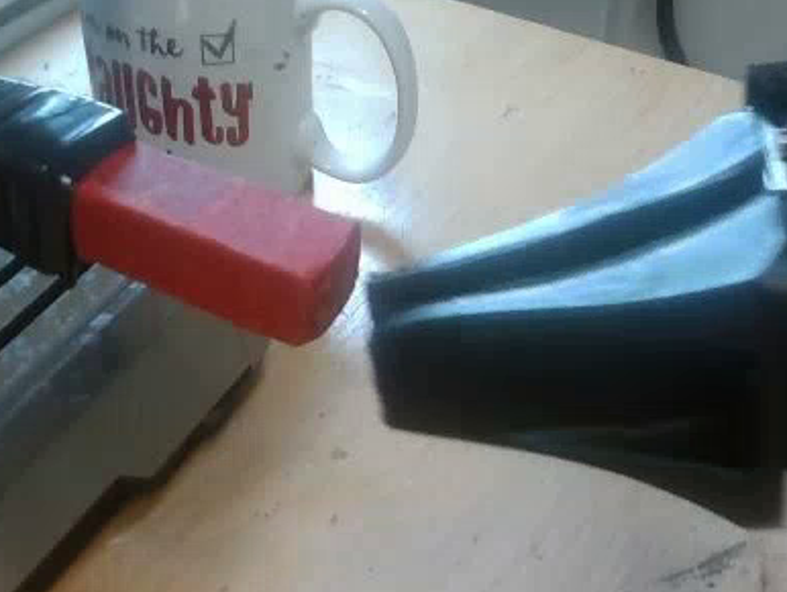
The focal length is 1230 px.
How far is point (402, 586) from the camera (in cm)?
35.3
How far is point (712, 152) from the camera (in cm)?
21.3
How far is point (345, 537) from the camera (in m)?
0.364
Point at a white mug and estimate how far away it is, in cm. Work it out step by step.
Pixel: (200, 35)
Edges: (86, 53), (410, 53)
Size in the image = 410 - 86 = 324 px
Physical size ≈ 11.3 cm
Depth = focal length · physical size / size in the image = 1230 · 11.3 / 324 = 42.9 cm
